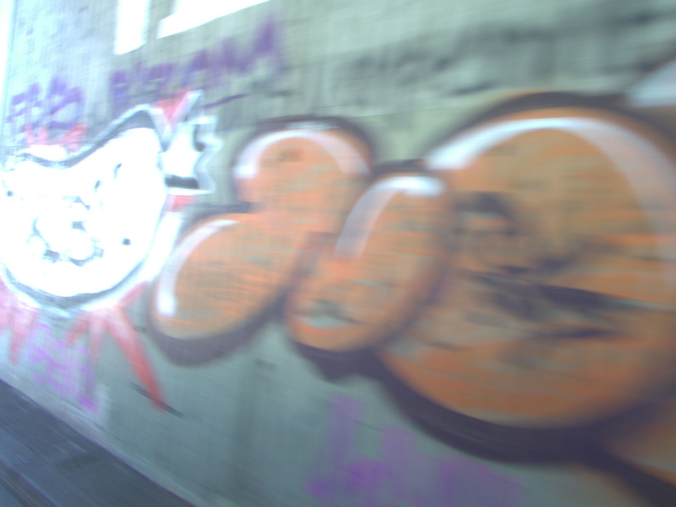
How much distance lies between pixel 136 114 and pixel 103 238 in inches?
33.7

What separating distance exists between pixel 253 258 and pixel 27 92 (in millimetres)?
3208

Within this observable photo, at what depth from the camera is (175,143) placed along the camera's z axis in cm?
255

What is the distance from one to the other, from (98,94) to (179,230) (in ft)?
4.77

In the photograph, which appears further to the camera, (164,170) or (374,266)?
(164,170)

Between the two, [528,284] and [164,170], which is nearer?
[528,284]

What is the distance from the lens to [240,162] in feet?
7.46

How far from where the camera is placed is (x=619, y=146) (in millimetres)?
1299

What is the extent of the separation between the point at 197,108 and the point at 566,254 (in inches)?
84.1

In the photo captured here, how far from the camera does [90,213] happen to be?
3109mm

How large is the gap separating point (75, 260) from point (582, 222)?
3305mm

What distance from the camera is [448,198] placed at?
4.85 ft

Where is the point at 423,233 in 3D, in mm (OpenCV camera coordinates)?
(348, -79, 1681)

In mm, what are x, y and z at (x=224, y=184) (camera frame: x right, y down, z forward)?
(-616, -361, 2335)

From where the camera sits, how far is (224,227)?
231 cm

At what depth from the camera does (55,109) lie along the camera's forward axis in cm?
354

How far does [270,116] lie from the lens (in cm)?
213

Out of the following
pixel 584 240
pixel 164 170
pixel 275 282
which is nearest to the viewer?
pixel 584 240

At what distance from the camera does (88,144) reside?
3182 mm

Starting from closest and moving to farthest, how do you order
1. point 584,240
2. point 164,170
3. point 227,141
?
point 584,240, point 227,141, point 164,170

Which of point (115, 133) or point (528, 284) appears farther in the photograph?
point (115, 133)

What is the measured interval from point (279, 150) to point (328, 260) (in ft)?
2.03

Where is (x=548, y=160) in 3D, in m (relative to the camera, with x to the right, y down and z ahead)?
(0.65, -0.28, 1.26)
